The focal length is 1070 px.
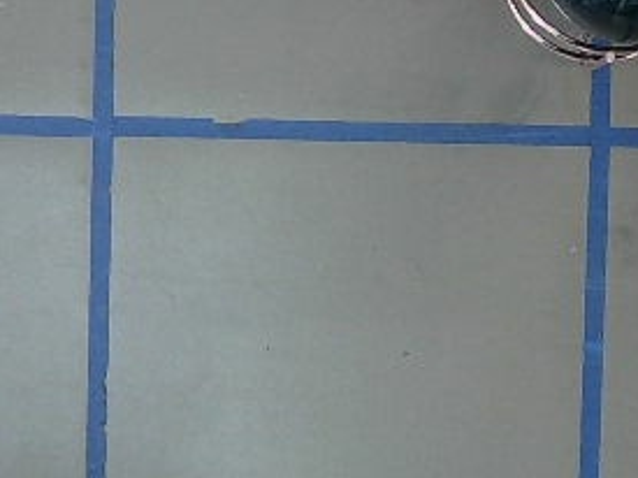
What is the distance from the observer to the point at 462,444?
538 millimetres

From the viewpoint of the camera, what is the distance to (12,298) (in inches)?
22.34

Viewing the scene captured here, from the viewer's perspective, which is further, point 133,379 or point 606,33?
point 133,379

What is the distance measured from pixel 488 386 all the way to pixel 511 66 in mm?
159

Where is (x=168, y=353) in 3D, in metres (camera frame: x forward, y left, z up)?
(0.558, 0.073, -0.056)

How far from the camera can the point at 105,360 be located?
0.563 metres

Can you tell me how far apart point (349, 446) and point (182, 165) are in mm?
162

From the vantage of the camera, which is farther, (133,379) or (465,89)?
(133,379)

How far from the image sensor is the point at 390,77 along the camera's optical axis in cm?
52.4

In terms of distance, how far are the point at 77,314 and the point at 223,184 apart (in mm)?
97

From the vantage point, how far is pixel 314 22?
0.527m

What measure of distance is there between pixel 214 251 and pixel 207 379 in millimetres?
64

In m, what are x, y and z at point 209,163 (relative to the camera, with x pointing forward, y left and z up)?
(0.543, 0.053, 0.038)

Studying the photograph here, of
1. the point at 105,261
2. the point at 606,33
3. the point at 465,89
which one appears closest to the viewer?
the point at 606,33

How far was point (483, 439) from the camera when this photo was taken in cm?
53.6

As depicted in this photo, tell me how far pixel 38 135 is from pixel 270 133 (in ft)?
0.376

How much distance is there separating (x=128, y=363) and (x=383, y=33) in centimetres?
20.7

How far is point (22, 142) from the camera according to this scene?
1.830 ft

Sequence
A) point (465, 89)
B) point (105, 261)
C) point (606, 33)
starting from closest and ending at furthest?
point (606, 33) → point (465, 89) → point (105, 261)

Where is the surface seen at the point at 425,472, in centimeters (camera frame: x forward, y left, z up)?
(54.3, -5.3, -11.5)

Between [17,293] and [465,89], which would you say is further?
[17,293]

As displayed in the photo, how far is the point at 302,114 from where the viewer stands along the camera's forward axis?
53.3 centimetres

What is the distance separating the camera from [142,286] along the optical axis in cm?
55.6
